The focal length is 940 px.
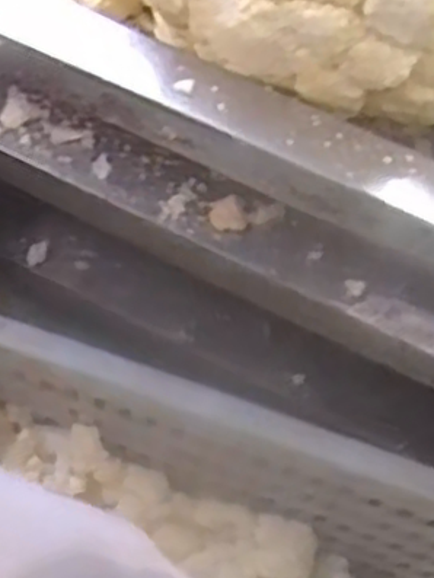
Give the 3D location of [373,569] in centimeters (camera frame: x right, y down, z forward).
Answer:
(10.2, 18.5, 64.8)

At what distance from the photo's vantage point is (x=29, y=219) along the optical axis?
0.55 metres

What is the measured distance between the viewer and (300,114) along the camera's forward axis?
363 mm

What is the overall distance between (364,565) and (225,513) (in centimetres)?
10.8

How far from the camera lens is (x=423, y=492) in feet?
1.66

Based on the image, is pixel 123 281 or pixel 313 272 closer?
pixel 313 272

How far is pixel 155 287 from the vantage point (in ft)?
1.79

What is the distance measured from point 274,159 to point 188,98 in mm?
40

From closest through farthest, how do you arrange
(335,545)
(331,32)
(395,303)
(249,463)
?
(331,32) < (395,303) < (249,463) < (335,545)

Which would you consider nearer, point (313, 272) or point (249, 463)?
point (313, 272)

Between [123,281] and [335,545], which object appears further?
[335,545]

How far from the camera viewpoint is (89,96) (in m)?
0.36

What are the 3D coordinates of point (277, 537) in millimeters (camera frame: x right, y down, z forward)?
(37, 154, 603)

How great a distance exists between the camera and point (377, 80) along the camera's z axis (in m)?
0.35

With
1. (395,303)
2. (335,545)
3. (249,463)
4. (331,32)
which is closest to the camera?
(331,32)

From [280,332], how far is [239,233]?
0.14 meters

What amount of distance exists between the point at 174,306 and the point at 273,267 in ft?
0.49

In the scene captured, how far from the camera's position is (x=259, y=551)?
23.73 inches

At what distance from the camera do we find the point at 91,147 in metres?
0.41

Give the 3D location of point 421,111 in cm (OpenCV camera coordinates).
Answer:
(8.1, -7.1, 38.2)

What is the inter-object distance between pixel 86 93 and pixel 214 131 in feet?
0.18

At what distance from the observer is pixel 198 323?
1.797ft

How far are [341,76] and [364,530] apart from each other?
32.1cm
